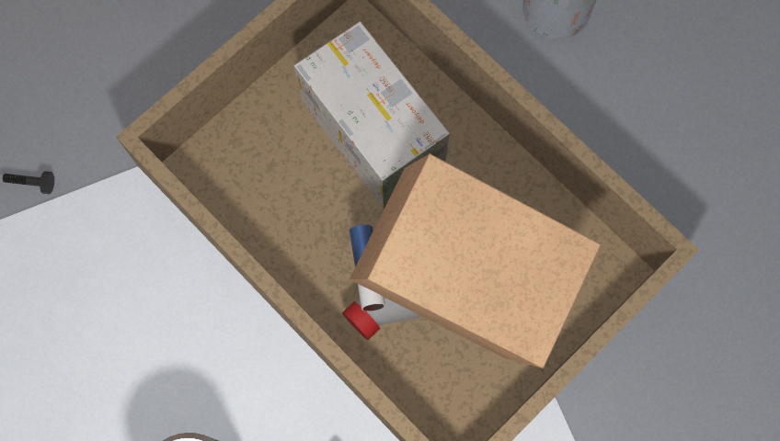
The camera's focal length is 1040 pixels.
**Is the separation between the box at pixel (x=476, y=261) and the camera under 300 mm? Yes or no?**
no

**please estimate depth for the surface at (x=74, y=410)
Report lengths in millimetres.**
839

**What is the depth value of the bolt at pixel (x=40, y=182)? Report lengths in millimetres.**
873

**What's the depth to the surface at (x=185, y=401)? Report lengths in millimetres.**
840

